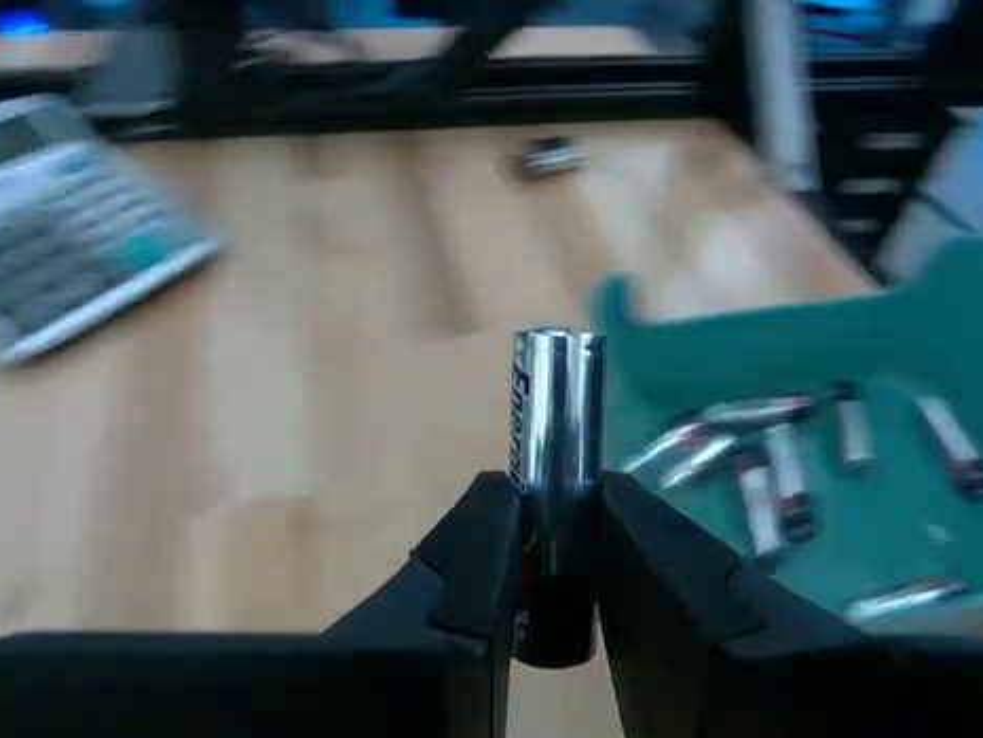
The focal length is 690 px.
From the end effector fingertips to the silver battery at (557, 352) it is 3 cm.
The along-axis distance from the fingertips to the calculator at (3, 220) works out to 25 cm.
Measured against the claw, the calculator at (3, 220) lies left.
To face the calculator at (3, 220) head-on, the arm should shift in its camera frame up.
